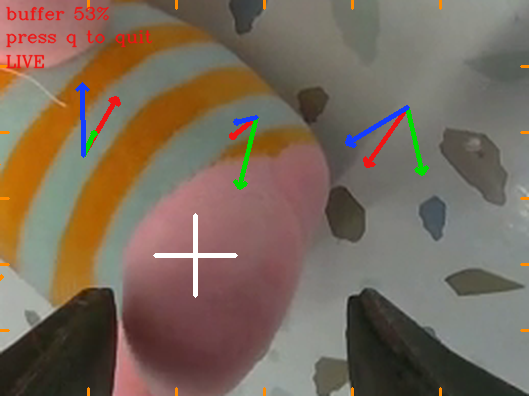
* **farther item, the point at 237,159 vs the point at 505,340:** The point at 505,340
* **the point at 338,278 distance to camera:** 22.1 cm
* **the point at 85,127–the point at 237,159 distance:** 3.0 cm
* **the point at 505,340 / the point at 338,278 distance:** 4.6 cm
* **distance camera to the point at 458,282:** 20.2 cm
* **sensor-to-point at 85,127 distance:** 15.5 cm
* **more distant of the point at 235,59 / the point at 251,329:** The point at 235,59
